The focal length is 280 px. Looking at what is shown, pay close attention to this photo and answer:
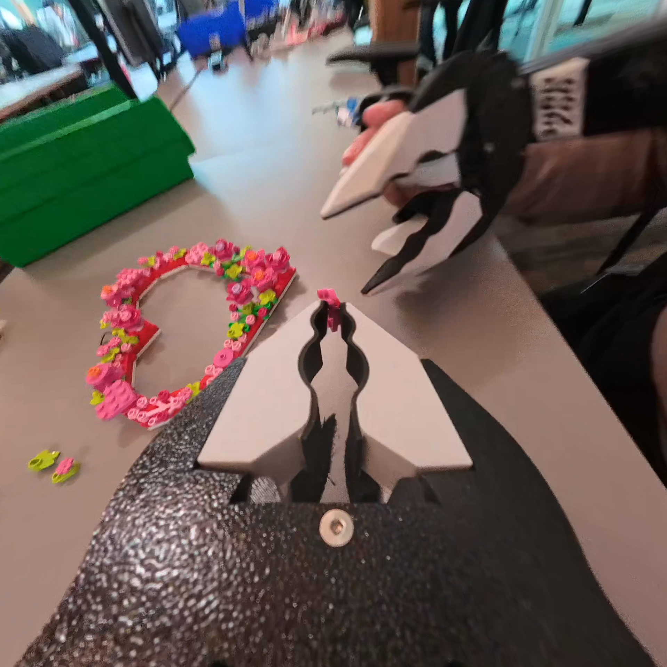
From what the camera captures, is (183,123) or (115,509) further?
(183,123)

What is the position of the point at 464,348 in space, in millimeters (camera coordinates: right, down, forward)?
(90, 10, 193)

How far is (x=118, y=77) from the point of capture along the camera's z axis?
1.049 m

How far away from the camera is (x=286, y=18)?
1.192m

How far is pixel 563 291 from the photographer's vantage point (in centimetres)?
44.3

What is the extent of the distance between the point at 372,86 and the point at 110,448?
0.798m

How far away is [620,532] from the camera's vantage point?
12.7cm

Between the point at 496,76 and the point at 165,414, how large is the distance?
0.929 ft

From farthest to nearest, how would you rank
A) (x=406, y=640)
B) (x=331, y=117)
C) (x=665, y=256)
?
(x=331, y=117) → (x=665, y=256) → (x=406, y=640)

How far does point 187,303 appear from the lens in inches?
10.62

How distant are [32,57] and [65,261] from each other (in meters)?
4.928

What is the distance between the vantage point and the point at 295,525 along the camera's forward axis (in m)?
0.050

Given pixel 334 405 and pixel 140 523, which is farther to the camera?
pixel 334 405

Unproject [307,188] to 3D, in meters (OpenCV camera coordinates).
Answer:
(-0.032, -0.185, 0.358)

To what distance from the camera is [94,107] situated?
0.458 m

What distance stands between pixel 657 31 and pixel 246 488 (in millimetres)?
230

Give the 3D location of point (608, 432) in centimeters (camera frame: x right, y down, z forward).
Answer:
(14.7, 5.3, 14.9)

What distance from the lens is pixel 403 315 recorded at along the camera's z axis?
8.58 inches

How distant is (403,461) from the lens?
6.5 cm

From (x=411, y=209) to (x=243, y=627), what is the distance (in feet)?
0.734

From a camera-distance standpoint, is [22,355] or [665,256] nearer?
[22,355]

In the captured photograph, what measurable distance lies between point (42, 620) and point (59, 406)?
13.8 cm

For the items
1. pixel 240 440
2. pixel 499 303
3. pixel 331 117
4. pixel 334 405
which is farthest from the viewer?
pixel 331 117
